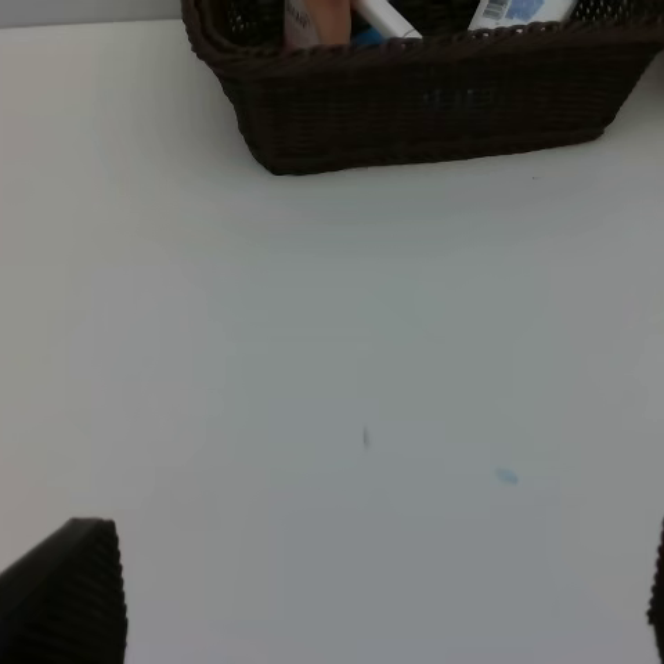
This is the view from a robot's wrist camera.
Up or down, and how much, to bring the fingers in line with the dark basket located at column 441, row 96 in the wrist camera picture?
up by 17 mm
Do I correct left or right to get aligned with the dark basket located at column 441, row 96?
right
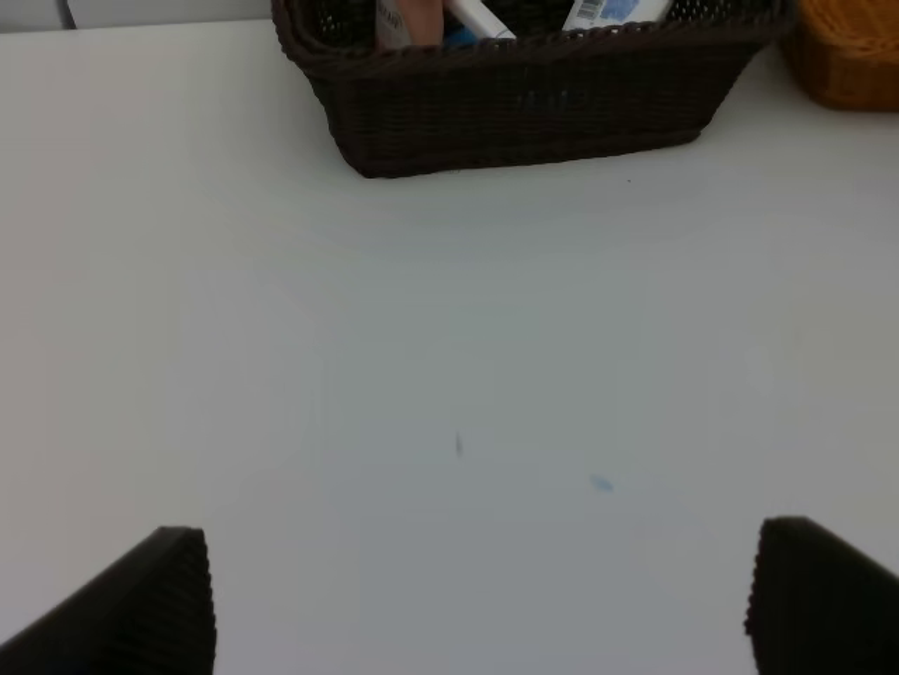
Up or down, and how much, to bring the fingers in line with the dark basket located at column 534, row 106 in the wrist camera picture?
up by 11 mm
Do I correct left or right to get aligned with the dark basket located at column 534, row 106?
right
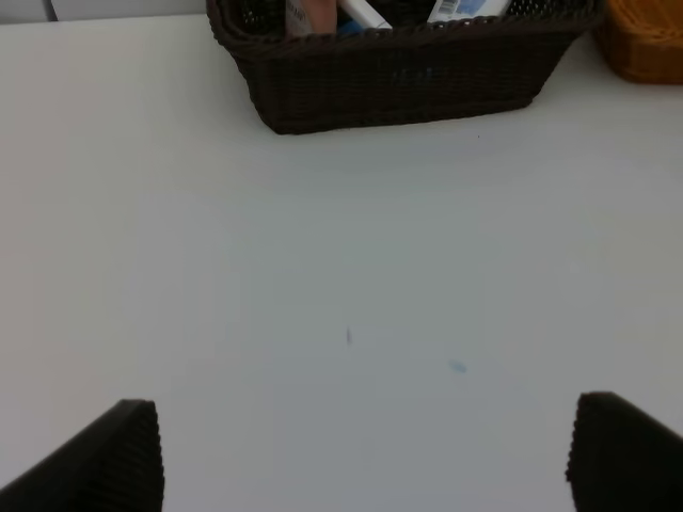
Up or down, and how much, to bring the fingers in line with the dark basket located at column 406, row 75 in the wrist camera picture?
up by 16 mm
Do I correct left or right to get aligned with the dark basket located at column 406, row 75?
right
